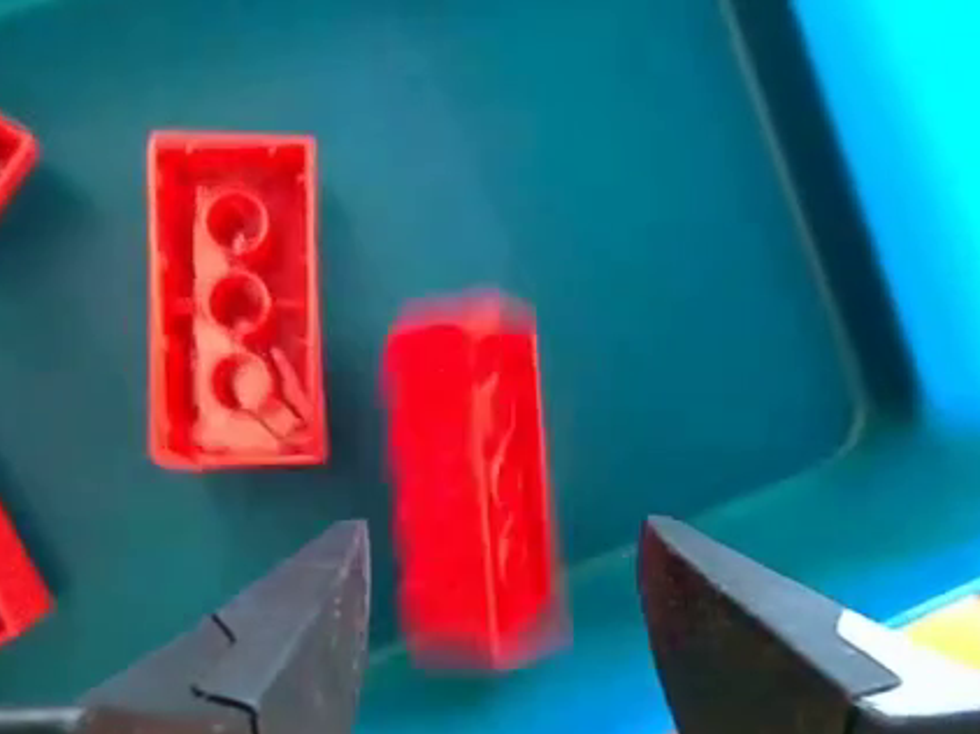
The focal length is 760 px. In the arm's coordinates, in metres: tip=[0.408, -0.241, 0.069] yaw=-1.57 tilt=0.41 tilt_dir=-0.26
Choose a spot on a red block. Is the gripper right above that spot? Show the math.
Red block: at (472, 475)
Where the gripper would land: (477, 529)
Offset right in the image ≈ -0.001 m
Offset up in the image ≈ 0.010 m
Image right, in the arm's axes = (cos(yaw), sin(yaw)) = (cos(-1.57), sin(-1.57)) = (0.001, -1.000)
Image up, in the arm's axes = (-sin(yaw), cos(yaw)) = (1.000, 0.001)
Move = offset right × image right + offset up × image up = -0.001 × (0.001, -1.000) + 0.010 × (1.000, 0.001) = (0.010, 0.001) m
New position = tip + move = (0.408, -0.241) + (0.010, 0.001) = (0.418, -0.240) m
Length of the move = √(0.010² + 0.001²) = 0.010 m
Lined up (within 0.02 m)? 0.010 < 0.02, so yes
